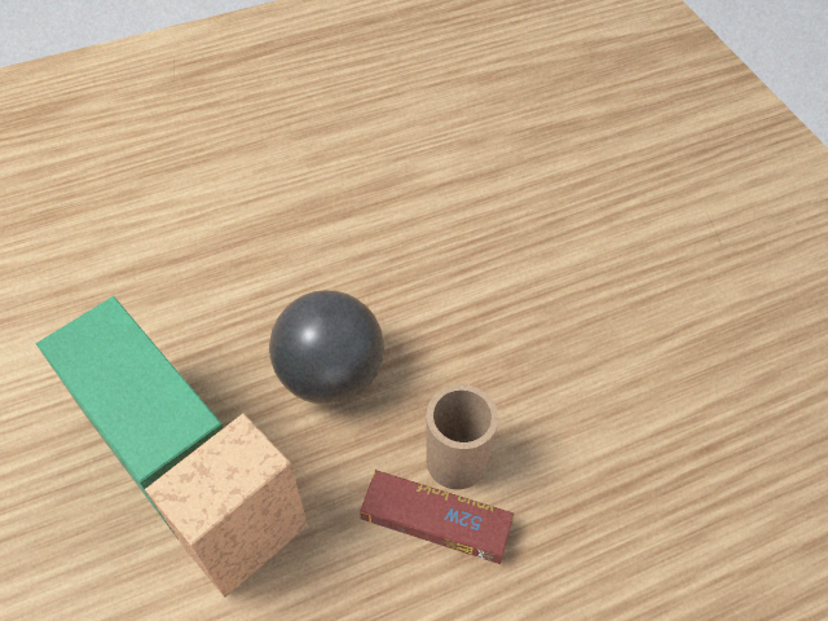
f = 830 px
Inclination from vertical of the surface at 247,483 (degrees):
90
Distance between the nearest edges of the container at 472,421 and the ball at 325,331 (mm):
42
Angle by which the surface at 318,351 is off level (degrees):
36
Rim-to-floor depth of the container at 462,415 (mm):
55
